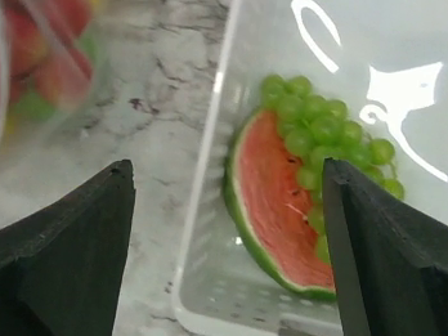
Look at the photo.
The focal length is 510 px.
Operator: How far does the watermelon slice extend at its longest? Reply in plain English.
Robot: The true length of the watermelon slice, not its pixel size, is 11.6 cm.
